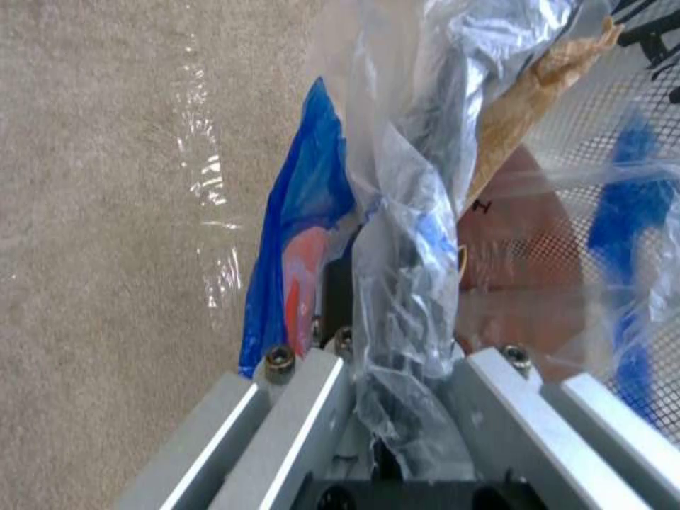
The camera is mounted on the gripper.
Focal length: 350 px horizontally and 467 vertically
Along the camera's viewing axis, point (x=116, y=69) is 392 mm out.
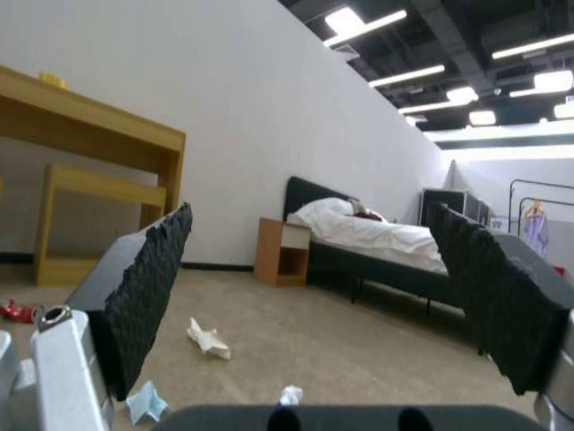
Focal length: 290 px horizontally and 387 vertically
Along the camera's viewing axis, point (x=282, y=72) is 3050 mm out.
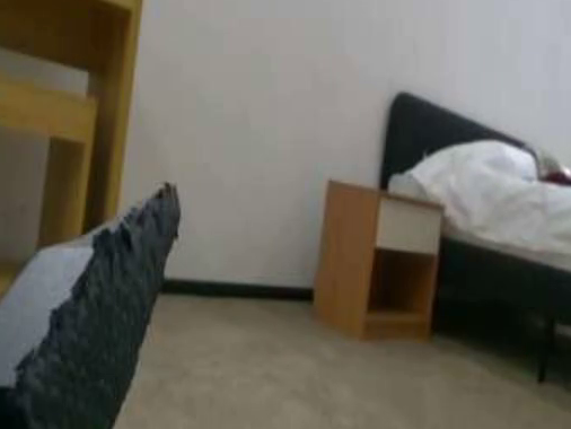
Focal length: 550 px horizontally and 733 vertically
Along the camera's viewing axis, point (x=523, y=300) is 1998 mm out.
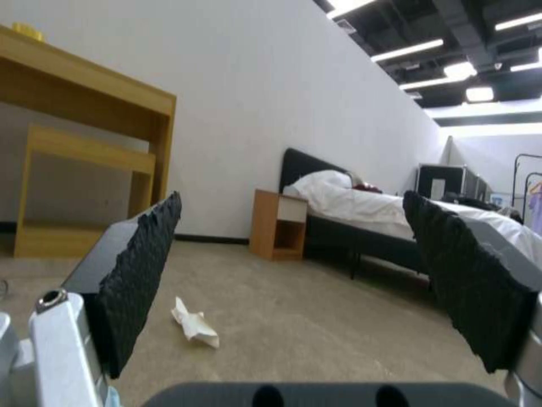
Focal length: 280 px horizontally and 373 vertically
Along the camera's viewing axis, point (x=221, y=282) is 1550 mm out.
